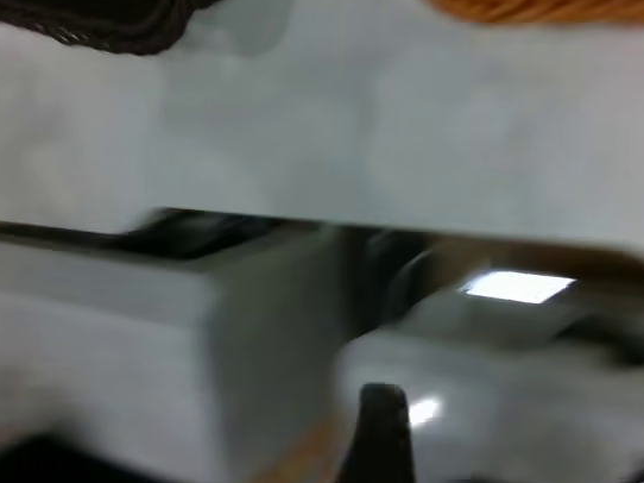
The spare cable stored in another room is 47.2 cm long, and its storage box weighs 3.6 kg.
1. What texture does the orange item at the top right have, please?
Ridged, like woven or twisted strands
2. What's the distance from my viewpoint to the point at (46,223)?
about 613mm
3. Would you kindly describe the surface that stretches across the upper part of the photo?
It is a pale, whitish-grey flat surface with a straight lower edge.
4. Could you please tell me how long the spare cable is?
47.2 cm
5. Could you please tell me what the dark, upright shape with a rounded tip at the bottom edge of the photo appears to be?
Probably a gripper finger
